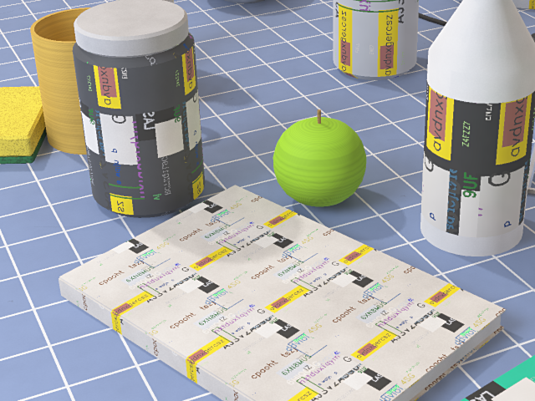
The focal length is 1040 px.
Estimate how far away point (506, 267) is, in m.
0.681
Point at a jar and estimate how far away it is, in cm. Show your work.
Pixel: (140, 106)
Opposite edges: (81, 112), (198, 104)
Size in the image = sqrt((198 - 81)^2 + (112 - 104)^2) = 117 px
True size: about 8.1 cm
Distance = focal length * true size / size in the image = 1040 * 8.1 / 117 = 72.0 cm
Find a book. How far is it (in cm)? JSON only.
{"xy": [281, 307], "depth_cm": 62.9}
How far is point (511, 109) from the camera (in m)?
0.642
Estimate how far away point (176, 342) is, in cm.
60.3
